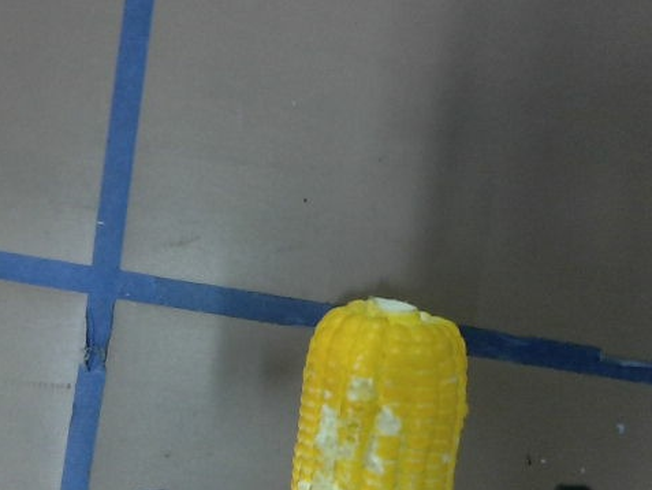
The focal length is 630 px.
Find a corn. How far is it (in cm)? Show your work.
Position in the image: (382, 411)
Edge pixels: (296, 445), (455, 465)
Span in pixels = √((455 - 296)² + (465 - 445)²) = 160 px
Actual span ≈ 4.7 cm
Distance from the camera = focal length · actual span / span in pixels = 630 · 4.7 / 160 = 18.5 cm
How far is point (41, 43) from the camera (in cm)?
21.6
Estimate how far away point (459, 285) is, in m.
0.220
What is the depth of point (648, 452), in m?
0.224
